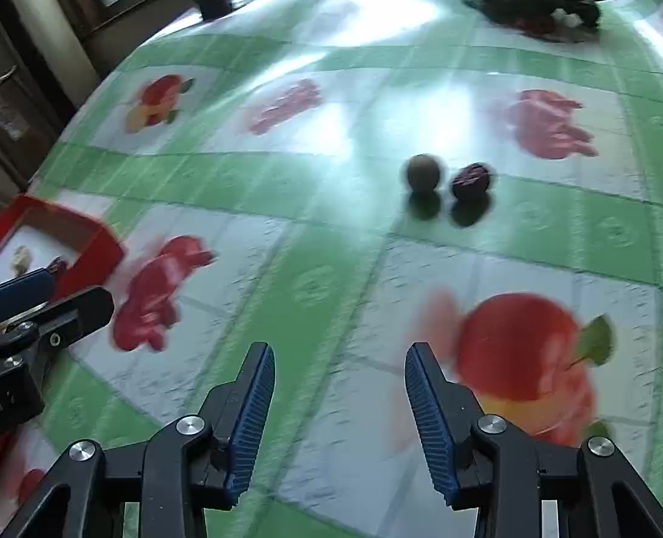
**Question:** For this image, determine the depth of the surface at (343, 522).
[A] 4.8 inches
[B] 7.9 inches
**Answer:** A

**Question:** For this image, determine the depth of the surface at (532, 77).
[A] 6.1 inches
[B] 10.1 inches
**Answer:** B

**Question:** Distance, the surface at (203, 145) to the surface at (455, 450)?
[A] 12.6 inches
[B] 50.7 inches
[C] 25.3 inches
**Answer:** A

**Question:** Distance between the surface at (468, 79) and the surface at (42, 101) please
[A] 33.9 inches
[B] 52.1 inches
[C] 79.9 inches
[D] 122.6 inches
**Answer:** C

